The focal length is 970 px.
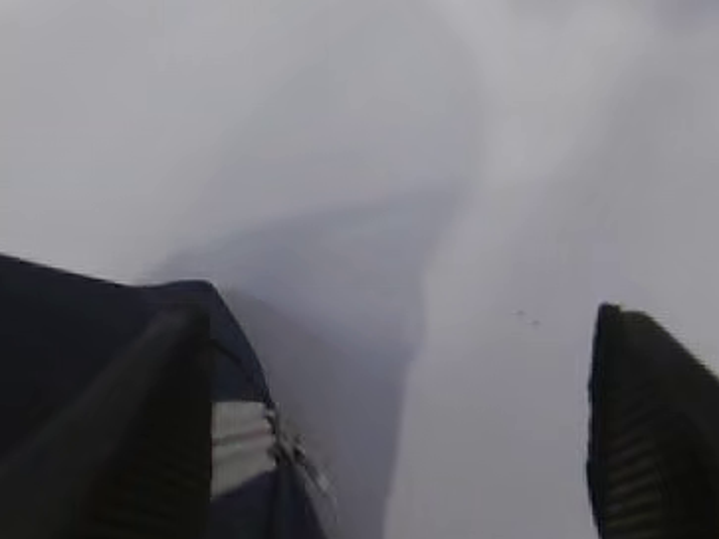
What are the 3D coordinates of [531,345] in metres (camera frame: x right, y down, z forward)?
(0.056, 0.025, 0.316)

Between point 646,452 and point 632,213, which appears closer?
point 646,452

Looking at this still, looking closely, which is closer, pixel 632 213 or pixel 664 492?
pixel 664 492

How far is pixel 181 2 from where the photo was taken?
0.365 metres

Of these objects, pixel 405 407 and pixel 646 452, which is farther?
pixel 405 407

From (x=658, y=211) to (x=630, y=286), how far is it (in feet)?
0.089

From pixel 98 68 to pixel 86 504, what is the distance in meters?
0.308

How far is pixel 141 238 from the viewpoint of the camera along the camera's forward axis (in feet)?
1.142

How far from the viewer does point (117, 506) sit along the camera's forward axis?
0.295 feet

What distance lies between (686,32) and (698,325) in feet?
0.334

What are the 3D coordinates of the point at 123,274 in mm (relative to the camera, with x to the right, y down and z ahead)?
(-82, 1, 347)

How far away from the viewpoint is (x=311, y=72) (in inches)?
13.77

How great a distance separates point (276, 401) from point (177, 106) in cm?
11.4

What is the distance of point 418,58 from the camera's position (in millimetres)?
343

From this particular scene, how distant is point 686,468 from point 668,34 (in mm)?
271

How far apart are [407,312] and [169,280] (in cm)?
8.4

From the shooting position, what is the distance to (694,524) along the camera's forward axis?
87mm

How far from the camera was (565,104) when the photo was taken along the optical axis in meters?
0.330

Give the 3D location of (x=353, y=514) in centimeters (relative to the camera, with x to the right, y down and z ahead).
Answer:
(-0.2, 7.6, 31.6)

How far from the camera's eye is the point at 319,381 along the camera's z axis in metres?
0.326

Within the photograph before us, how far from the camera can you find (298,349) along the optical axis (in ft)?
1.082
